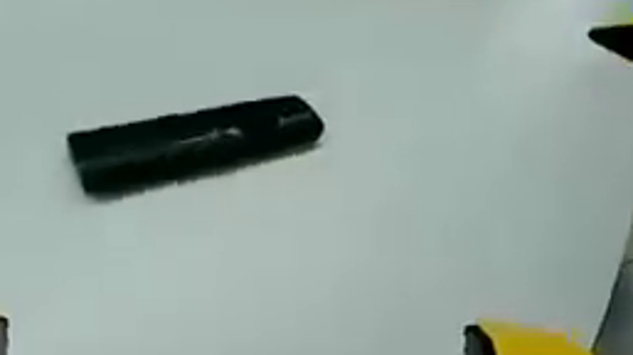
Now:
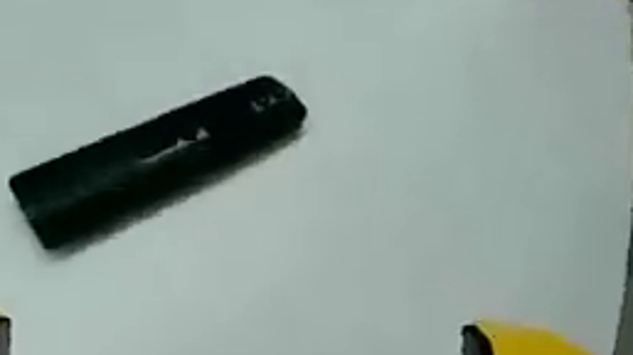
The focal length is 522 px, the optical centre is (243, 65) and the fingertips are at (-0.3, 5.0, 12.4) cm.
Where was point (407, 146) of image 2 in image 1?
[412, 172]
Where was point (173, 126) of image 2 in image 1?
[209, 120]
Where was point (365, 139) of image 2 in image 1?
[379, 160]
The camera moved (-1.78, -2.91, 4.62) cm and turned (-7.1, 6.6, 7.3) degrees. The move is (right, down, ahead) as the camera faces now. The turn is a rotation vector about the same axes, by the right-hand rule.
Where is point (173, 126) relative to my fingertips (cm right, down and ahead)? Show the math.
Match in image 1: (209, 120)
Lens distortion: small
Without the rotation = (209, 120) rotated by (7.1, -6.6, -7.3) degrees = (152, 63)
Disparity in y = 63 - 126 = -63 px
Pixels from centre = 63 - 65 = -2 px
Depth = (focal length * move down - pixels from centre * move ahead) / disparity = (522 * (-2.91) - (-2) * 4.62) / (-63) = (-1519.02 - (-9.24)) / (-63) = -1509.78 / (-63) = 24.0 cm
Right of the camera = (x - centre x) * depth / focal length = (173 - 243) * 24.0 / 522 = -3.2 cm
Down from the camera = (y - centre y) * depth / focal length = (126 - 65) * 24.0 / 522 = 2.8 cm
Offset = (right, down, depth) - fingertips = (-3.2, 2.8, 24.0) - (-0.3, 5.0, 12.4) = (-2.9, -2.2, 11.6) cm
Between the fingers? no
